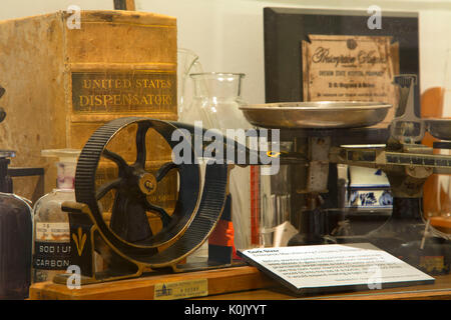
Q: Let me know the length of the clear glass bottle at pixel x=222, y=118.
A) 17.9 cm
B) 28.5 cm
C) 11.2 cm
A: A)
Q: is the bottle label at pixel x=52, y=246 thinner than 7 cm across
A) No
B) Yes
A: B)
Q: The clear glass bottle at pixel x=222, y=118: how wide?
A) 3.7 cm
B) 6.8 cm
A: B)
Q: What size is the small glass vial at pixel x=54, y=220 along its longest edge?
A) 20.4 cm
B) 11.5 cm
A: B)
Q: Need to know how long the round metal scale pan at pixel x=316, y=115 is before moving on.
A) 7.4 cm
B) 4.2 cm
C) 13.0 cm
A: C)
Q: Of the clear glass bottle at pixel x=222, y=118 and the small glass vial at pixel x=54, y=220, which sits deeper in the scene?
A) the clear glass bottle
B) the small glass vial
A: A)
